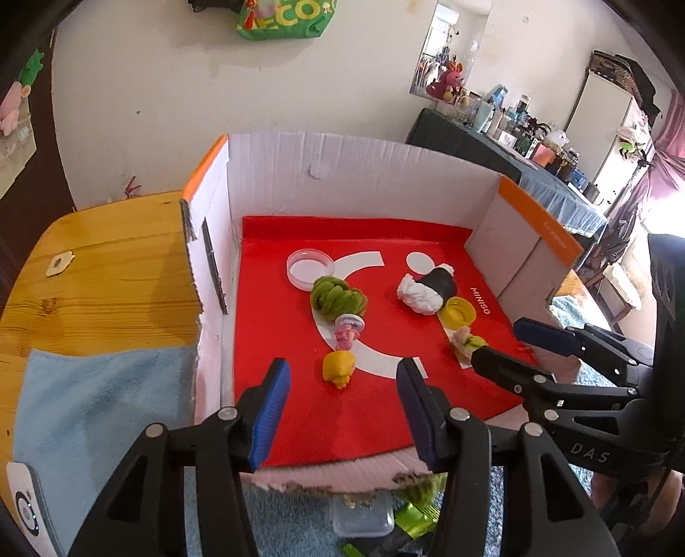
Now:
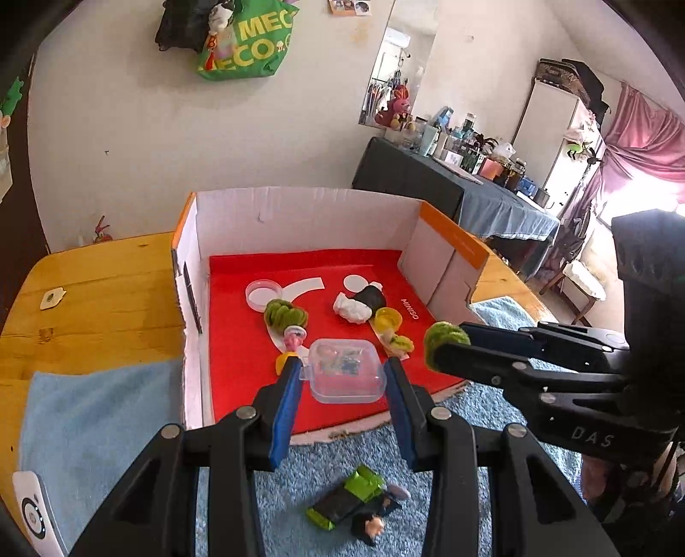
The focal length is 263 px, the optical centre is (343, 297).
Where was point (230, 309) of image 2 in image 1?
[267, 286]
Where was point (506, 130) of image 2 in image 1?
[558, 118]
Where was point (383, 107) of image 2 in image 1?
[435, 80]
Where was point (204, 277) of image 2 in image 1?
[235, 242]
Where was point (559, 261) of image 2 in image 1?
[600, 261]
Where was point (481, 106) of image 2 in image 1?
[536, 90]
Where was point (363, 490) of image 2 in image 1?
[414, 525]
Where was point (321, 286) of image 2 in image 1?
[381, 263]
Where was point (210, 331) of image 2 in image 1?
[238, 312]
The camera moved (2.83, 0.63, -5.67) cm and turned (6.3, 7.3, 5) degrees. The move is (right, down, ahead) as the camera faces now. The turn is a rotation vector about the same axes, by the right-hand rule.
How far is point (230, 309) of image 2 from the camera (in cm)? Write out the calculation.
Same point in image 1: (267, 286)
Lens distortion: too large to triangulate
Depth by eye ≈ 25.9 cm
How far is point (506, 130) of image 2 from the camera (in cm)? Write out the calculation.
Same point in image 1: (558, 118)
Lens distortion: too large to triangulate
Depth by eye ≈ 135.1 cm
